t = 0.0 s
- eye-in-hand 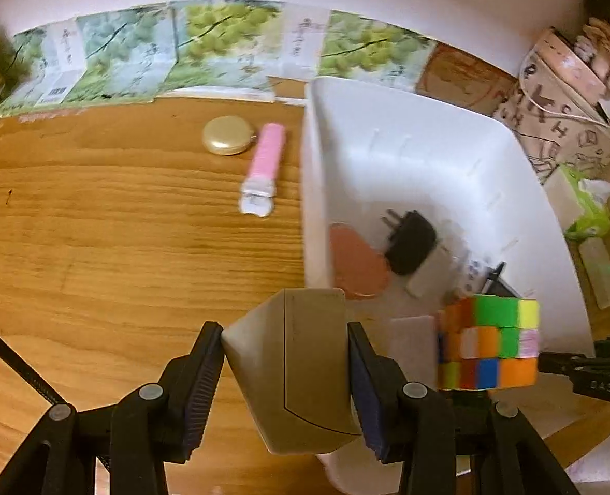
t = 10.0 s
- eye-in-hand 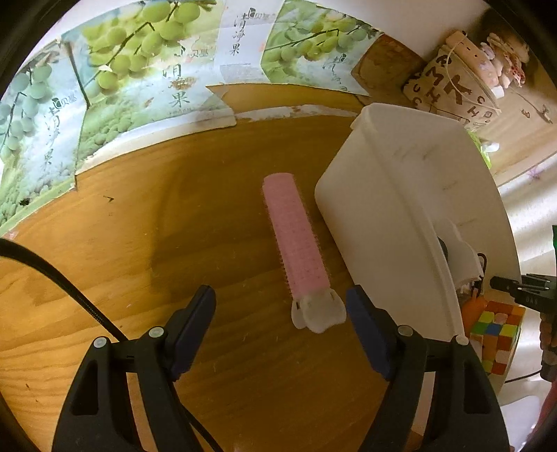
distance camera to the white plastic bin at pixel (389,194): 94 mm
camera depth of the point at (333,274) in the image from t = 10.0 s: 158 mm
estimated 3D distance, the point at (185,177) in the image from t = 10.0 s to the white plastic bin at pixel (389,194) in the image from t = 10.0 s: 135 mm
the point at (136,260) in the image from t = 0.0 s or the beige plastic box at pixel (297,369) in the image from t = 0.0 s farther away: the point at (136,260) in the image from t = 0.0 s
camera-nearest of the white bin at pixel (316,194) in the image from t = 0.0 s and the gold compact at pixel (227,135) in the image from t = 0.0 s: the white bin
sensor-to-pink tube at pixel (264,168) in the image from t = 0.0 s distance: 280 mm
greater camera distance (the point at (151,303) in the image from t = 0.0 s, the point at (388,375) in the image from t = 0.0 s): the point at (151,303) in the image from t = 0.0 s
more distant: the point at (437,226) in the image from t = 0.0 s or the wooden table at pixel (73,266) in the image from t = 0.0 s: the point at (437,226) in the image from t = 0.0 s
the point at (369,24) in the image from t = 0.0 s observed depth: 350 mm
